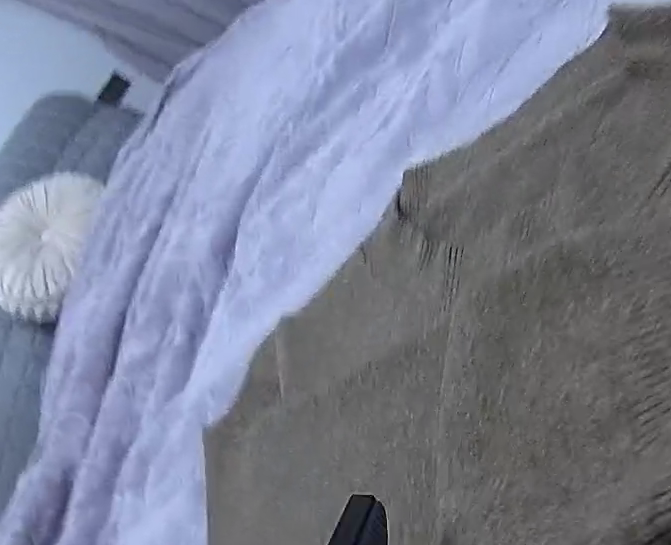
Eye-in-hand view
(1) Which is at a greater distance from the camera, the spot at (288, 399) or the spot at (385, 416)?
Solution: spot at (288, 399)
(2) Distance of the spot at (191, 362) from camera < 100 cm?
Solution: yes
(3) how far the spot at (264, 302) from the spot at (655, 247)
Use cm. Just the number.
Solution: 29.0
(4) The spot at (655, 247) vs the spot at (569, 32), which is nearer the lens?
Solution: spot at (655, 247)
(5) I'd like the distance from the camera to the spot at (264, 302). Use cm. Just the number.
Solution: 39.9
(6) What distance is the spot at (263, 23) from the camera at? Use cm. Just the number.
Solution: 124.6
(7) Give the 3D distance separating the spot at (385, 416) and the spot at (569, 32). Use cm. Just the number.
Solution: 16.7
